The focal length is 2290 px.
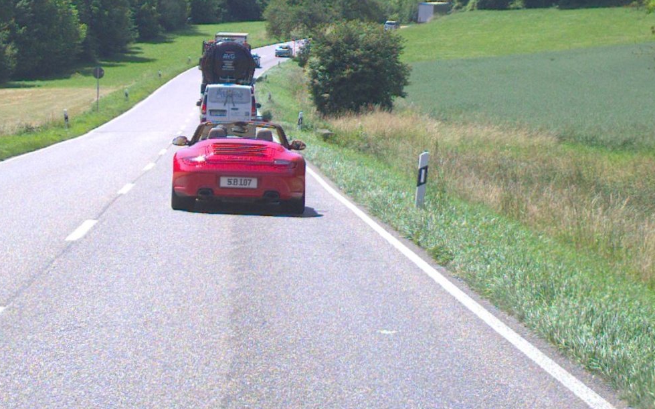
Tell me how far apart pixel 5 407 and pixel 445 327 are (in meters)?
5.51

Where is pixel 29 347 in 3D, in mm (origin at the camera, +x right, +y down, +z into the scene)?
(-1843, 876, 14165)

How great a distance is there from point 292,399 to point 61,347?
277 centimetres

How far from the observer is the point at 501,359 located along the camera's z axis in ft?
47.2

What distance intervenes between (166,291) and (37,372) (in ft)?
18.8

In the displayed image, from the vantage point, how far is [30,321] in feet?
51.4

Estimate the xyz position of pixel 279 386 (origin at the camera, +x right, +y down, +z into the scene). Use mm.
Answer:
(-258, 981, 12465)

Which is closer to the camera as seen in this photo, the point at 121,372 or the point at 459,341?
the point at 121,372

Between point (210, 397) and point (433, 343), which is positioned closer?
point (210, 397)

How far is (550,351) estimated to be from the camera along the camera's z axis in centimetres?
1491

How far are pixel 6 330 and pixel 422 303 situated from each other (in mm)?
4298

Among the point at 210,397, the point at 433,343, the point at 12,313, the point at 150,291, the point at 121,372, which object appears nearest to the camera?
the point at 210,397

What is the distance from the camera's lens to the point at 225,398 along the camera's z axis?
11818mm

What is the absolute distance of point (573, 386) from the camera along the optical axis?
1298 cm

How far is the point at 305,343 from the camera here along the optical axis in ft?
48.6

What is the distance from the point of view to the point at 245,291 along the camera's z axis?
1873 cm

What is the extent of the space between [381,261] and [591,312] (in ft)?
24.7

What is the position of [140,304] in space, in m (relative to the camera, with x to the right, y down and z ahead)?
(-1.41, 0.75, 17.32)

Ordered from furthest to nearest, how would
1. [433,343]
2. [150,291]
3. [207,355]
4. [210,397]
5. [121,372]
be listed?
[150,291], [433,343], [207,355], [121,372], [210,397]

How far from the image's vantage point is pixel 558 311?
16572mm

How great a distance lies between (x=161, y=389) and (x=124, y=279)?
7359 mm

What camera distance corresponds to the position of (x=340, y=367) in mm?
13439

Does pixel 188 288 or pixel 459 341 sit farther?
pixel 188 288
